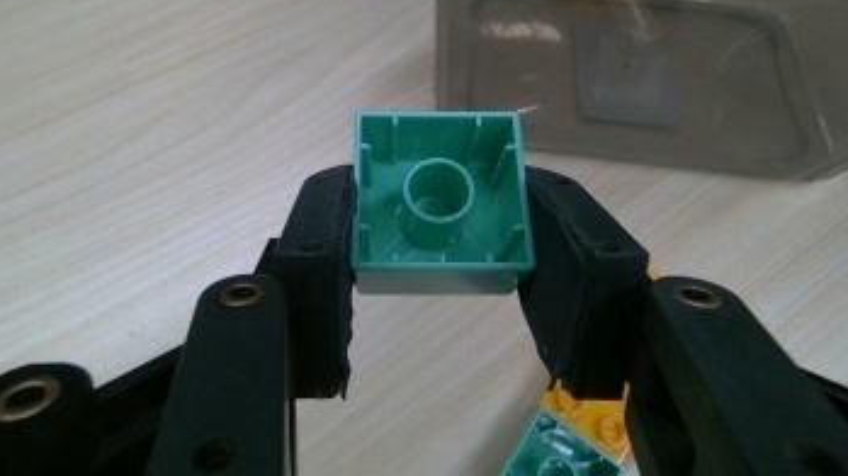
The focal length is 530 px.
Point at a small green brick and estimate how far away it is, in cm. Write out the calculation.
Location: (443, 222)
Opposite edges: (443, 112), (443, 292)
Size in the image = 292 - 112 = 180 px
Real size ≈ 3.5 cm
Distance from the camera = focal length × real size / size in the image = 530 × 3.5 / 180 = 10.3 cm
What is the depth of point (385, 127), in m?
0.106
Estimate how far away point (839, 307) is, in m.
0.222
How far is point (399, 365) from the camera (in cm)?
21.0
